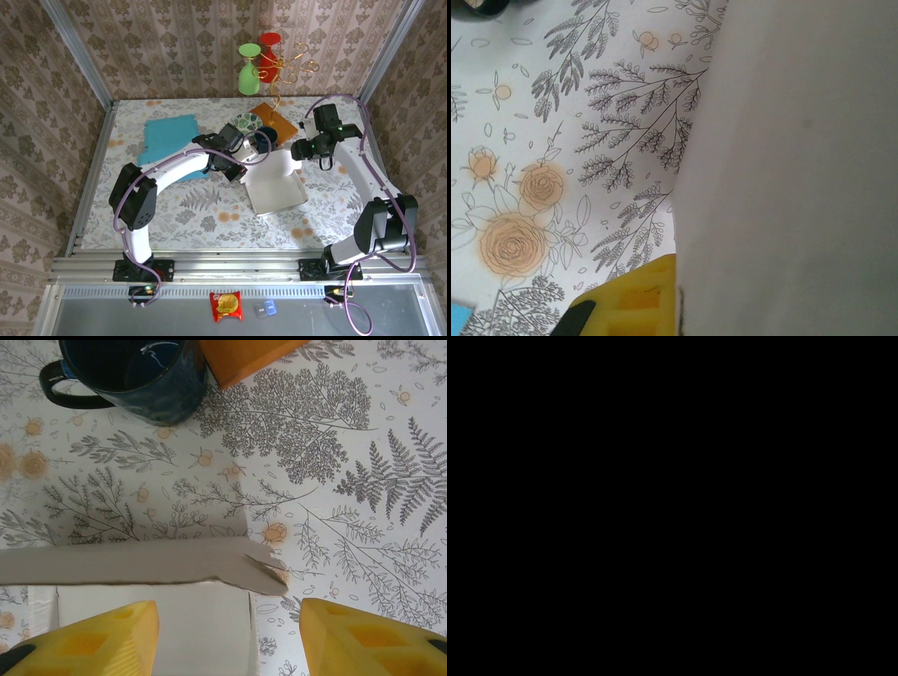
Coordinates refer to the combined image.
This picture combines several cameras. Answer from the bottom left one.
Query: the depth at the dark blue mug @ [140, 375], in mm?
Result: 255 mm.
Query: Is the spot at [431, 663] more remote from the camera than the spot at [373, 586]?
Result: No.
Query: Please tell me the depth of the spot at [362, 508] as seen from the camera. Measure in mm.
Result: 238 mm.
Query: Of the spot at [104, 655] and the spot at [326, 516], which one is farther from the camera?
Result: The spot at [326, 516].
Query: How far is the spot at [347, 450] from me, looking through this camera, in mm?
Result: 240 mm.
